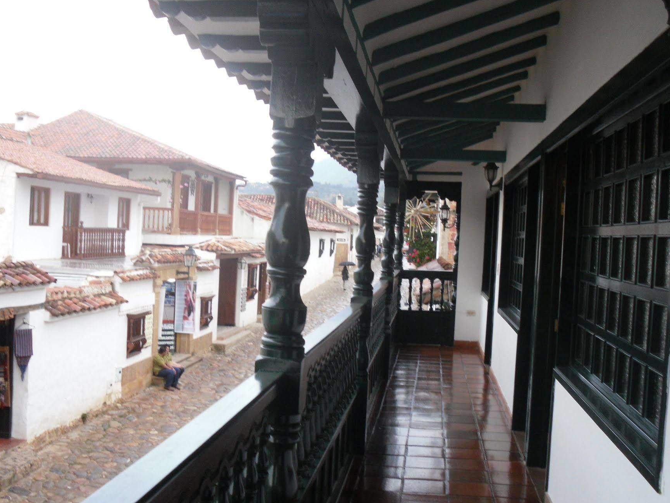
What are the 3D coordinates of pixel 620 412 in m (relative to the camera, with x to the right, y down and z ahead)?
(1.09, 0.62, 2.35)

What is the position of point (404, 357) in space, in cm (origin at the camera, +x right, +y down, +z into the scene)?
(85, 129, 747)

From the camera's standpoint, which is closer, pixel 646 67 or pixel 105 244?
pixel 646 67

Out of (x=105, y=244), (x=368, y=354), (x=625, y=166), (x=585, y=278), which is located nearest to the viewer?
(x=625, y=166)

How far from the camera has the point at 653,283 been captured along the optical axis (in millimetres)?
2145

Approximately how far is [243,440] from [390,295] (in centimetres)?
497

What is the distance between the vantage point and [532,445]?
3868 mm

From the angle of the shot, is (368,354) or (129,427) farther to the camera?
(129,427)

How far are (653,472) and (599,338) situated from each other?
1135mm

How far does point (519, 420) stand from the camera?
4616mm

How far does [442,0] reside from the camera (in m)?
2.97

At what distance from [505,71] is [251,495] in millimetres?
3958

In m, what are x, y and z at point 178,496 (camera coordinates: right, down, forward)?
(-0.30, 0.46, 1.15)

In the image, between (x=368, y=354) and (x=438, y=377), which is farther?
(x=438, y=377)

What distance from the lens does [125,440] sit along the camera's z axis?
1046 cm

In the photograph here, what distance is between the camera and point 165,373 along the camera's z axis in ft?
43.8

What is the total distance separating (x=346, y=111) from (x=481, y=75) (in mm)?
1720

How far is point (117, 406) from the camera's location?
40.0 ft

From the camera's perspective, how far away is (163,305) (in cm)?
1527

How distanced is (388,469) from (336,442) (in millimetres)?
717

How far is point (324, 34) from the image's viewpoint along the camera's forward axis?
208 centimetres

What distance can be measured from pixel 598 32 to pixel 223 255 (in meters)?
15.2

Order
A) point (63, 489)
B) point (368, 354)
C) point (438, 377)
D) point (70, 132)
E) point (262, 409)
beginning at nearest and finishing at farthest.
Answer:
1. point (262, 409)
2. point (368, 354)
3. point (438, 377)
4. point (63, 489)
5. point (70, 132)
